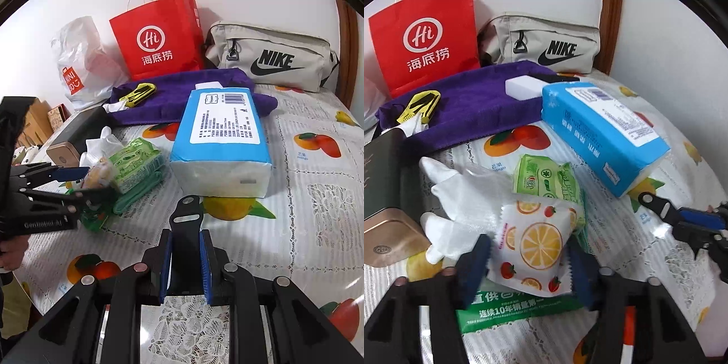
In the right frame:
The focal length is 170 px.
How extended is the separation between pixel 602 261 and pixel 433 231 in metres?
0.14

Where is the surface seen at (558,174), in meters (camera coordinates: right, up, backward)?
(0.011, 0.007, -0.151)

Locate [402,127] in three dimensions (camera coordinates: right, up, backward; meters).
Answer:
(-0.193, 0.081, -0.167)

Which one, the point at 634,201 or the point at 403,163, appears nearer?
the point at 403,163

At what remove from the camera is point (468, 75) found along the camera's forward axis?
294 mm

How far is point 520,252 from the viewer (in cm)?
9.9

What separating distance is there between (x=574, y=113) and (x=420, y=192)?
0.18 m

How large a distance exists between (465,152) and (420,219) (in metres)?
0.11

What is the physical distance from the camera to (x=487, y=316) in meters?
0.09

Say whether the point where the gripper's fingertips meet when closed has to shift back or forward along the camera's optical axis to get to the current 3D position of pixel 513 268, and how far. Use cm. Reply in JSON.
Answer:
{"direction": "back", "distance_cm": 3.1}

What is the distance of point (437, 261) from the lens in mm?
109

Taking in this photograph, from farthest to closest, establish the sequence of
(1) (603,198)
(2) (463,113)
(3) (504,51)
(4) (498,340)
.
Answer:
(3) (504,51) → (2) (463,113) → (1) (603,198) → (4) (498,340)

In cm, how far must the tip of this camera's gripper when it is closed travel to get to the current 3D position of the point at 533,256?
3.0

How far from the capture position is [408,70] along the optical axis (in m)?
0.22

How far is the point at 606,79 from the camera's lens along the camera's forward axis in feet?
1.46

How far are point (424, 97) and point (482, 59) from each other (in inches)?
8.00

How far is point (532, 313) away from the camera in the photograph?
0.322ft

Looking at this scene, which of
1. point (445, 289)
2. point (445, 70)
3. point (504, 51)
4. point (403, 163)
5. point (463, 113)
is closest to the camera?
point (445, 289)

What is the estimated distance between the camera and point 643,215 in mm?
169

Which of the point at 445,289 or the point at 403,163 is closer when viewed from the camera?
the point at 445,289

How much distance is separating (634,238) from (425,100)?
375 millimetres

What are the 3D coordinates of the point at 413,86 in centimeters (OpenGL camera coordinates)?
(-28.4, 22.6, -25.5)

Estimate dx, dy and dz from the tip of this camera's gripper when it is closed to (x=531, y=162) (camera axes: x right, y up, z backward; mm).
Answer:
(1, 61, -26)

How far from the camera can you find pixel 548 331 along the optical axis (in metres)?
0.10

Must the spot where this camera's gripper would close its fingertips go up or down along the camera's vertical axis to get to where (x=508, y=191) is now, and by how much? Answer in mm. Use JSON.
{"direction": "up", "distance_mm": 37}

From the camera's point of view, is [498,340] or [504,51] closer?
[498,340]

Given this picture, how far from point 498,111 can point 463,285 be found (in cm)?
19.3
